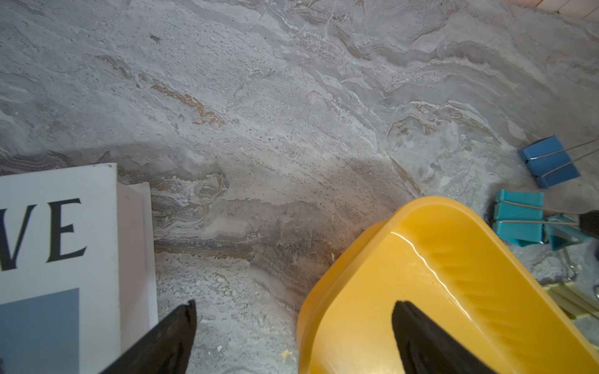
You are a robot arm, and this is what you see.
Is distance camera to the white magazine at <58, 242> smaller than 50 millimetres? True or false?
false
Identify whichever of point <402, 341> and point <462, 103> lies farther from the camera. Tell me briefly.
point <462, 103>
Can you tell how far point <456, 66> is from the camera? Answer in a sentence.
Point <456, 66> sits about 260 millimetres away.
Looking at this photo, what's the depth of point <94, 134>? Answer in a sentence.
Its depth is about 169 millimetres.
